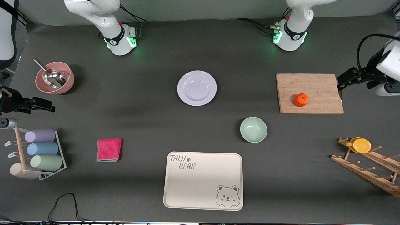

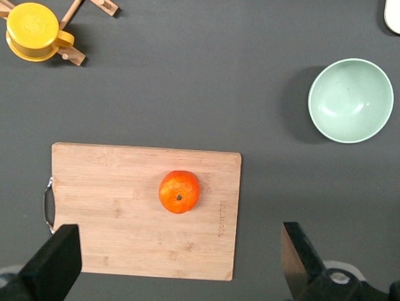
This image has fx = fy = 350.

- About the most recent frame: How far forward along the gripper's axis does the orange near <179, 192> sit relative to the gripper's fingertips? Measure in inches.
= 15.0
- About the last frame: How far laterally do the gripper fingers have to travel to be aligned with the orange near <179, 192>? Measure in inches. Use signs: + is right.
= -1.2
